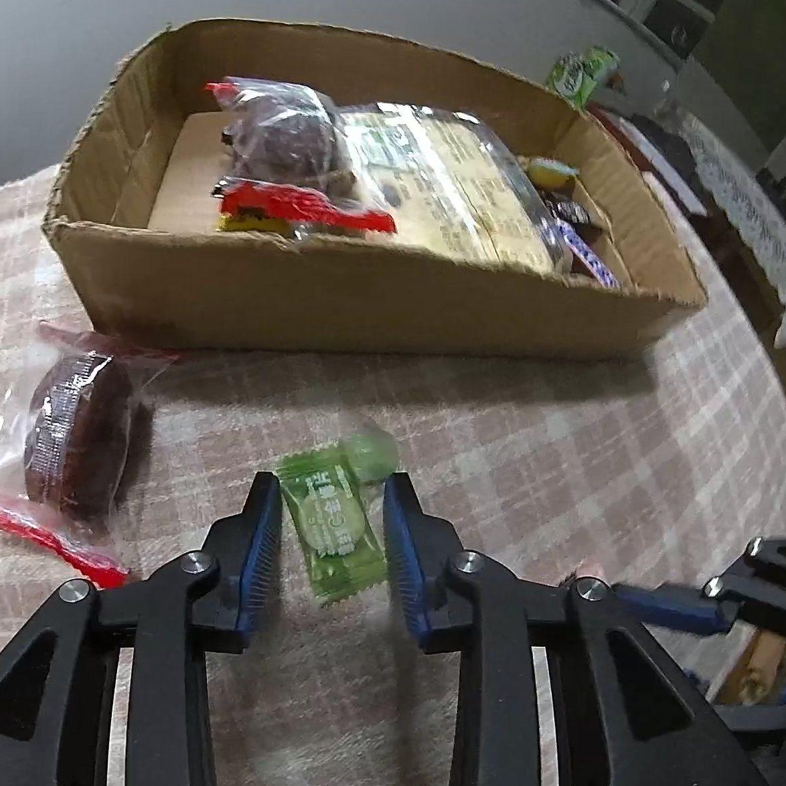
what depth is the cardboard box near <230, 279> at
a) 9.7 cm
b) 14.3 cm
a
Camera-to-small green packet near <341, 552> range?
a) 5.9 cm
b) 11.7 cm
b
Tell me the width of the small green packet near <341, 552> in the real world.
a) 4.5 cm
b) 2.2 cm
b
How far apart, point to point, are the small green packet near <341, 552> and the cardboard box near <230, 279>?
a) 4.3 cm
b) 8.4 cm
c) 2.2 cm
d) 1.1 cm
b
